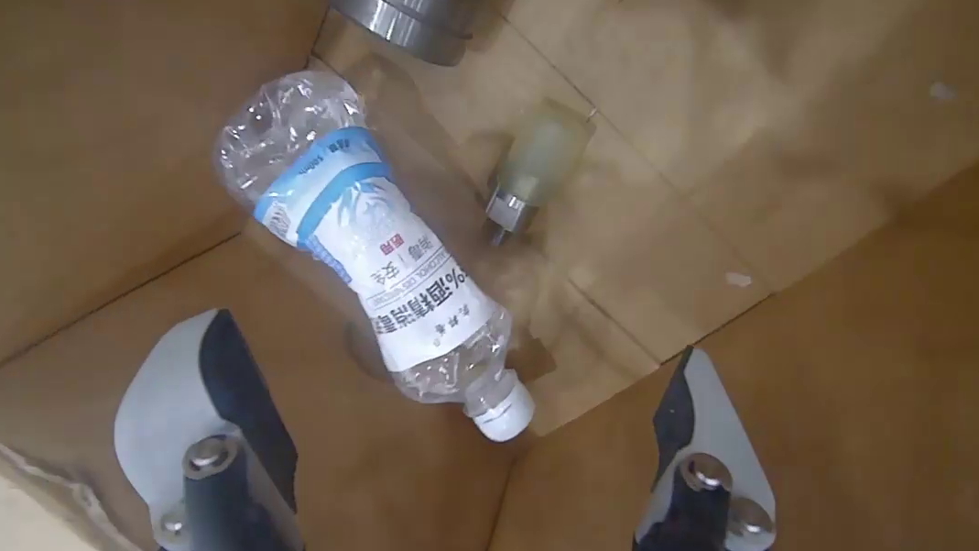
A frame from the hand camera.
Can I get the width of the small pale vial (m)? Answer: 0.028 metres.
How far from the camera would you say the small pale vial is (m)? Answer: 0.179 metres.
